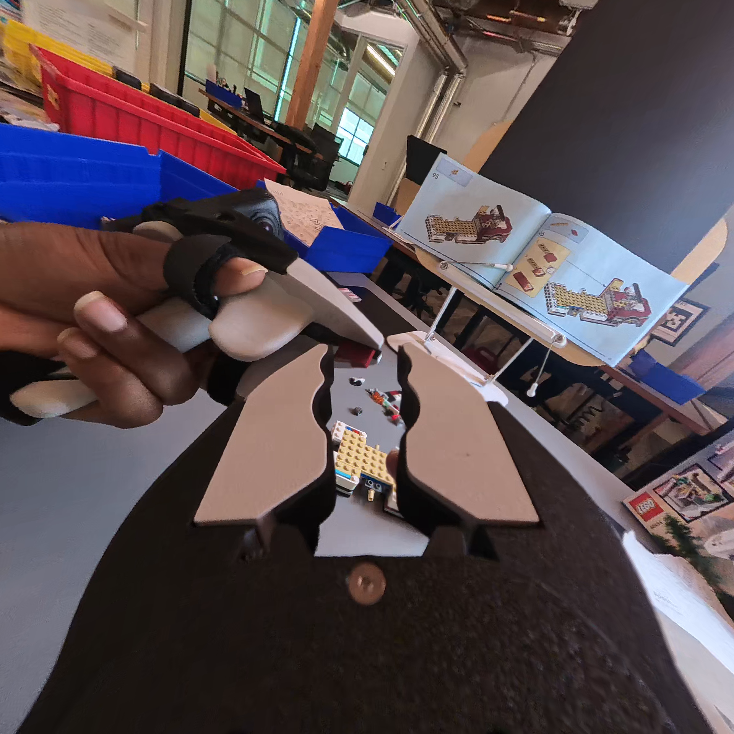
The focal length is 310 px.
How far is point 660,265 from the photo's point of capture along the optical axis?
387 millimetres

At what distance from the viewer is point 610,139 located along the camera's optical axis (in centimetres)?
39.9

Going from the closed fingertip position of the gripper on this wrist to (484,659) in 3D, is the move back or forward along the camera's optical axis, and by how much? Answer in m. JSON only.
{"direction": "back", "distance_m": 0.102}

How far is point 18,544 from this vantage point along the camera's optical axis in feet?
0.523

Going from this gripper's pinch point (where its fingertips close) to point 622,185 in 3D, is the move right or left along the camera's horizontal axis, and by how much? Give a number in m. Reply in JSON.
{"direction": "right", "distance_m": 0.328}

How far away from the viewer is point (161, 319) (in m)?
0.141

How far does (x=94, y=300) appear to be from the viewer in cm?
11.6

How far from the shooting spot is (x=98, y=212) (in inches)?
16.99

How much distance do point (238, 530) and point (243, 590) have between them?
0.014 metres

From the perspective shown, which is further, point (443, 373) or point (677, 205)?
point (677, 205)

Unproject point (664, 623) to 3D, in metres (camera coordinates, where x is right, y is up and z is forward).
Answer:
(0.245, -0.211, 0.254)

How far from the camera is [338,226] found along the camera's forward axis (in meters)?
0.791

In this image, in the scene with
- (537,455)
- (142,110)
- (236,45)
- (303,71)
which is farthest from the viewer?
(236,45)

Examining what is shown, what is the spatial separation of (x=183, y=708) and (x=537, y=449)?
8.0 cm

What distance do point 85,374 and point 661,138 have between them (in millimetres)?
612

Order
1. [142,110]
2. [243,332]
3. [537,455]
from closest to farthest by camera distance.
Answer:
1. [537,455]
2. [243,332]
3. [142,110]

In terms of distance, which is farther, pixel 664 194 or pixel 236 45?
pixel 236 45

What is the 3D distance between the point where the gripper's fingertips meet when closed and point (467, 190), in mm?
430

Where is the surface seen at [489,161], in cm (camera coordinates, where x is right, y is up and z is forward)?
(18.2, 30.3, 45.5)

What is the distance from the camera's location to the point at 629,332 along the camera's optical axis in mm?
396

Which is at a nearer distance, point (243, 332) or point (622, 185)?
point (243, 332)

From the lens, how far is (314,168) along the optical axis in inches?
135.64

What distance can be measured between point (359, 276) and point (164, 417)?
2.022ft

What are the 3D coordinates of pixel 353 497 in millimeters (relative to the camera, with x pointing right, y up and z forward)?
(-12, -115, 270)

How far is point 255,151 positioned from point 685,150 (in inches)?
35.94

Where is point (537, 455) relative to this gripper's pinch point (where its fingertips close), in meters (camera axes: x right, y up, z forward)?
(0.042, -0.030, -0.068)

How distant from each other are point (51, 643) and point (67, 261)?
0.170 m
